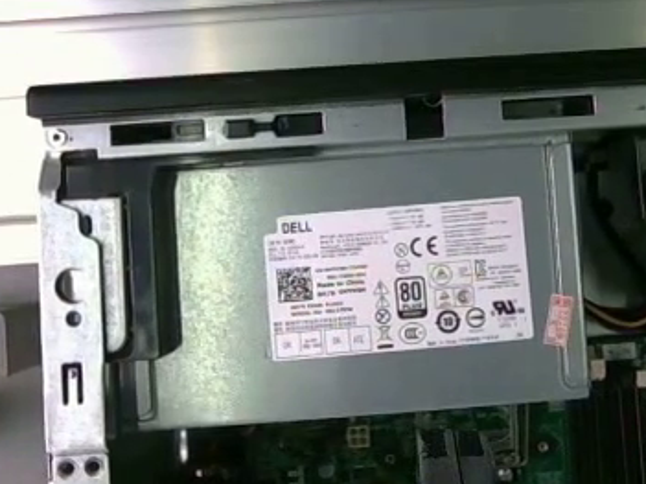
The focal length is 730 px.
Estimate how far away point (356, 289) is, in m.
0.215
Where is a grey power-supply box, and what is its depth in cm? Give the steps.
Location: (356, 284)
Endpoints: (180, 295), (579, 266)
Span in pixels = √((579 − 180)² + (295 − 266)²) = 400 px
Real span ≈ 11.8 cm
Depth = focal length × real span / span in pixels = 730 × 11.8 / 400 = 21.5 cm
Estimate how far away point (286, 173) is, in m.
0.216
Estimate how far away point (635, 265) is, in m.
0.365
